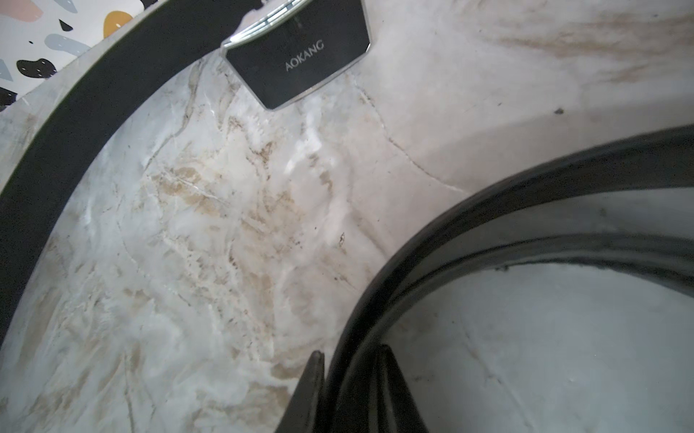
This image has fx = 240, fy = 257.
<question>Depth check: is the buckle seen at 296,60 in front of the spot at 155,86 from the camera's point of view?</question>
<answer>yes</answer>
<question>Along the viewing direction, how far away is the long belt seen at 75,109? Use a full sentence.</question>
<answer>Looking through the camera, the long belt seen at 75,109 is about 17.8 centimeters away.</answer>
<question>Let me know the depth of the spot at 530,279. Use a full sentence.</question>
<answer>From where the picture was taken, the spot at 530,279 is about 8.3 centimeters away.</answer>
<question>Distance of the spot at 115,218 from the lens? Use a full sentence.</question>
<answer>The distance from the camera to the spot at 115,218 is 17.9 centimeters.</answer>
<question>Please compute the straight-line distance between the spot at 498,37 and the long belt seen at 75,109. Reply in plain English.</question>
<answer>Straight-line distance, the spot at 498,37 to the long belt seen at 75,109: 27.3 centimeters.</answer>
